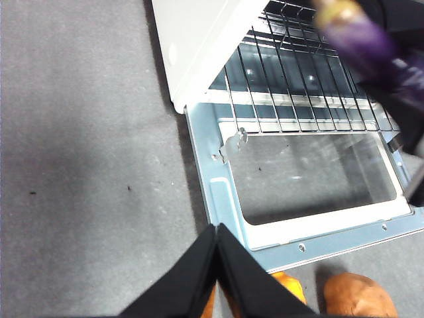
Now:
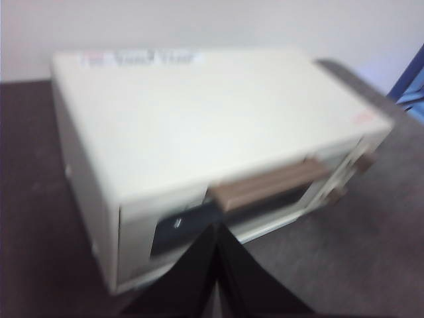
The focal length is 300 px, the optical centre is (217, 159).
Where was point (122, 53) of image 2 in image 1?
out of view
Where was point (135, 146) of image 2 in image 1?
out of view
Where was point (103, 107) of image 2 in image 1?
out of view
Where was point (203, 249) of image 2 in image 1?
on the gripper
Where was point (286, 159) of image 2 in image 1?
out of view
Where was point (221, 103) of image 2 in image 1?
out of view
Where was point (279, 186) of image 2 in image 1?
out of view
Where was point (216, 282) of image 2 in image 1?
on the gripper
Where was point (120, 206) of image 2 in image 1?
out of view
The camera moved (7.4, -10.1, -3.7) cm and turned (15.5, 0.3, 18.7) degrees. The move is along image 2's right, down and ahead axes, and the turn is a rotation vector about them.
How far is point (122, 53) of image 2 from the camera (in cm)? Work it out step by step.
In image 1: out of view, so can't triangulate
Depth ≈ 32.7 cm
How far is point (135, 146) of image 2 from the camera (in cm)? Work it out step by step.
In image 1: out of view, so can't triangulate
Depth ≈ 24.0 cm
